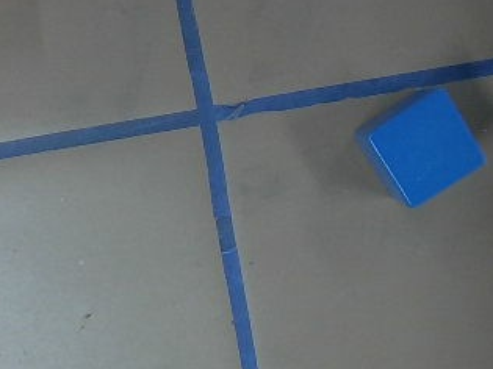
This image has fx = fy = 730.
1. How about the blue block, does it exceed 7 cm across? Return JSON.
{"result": false}
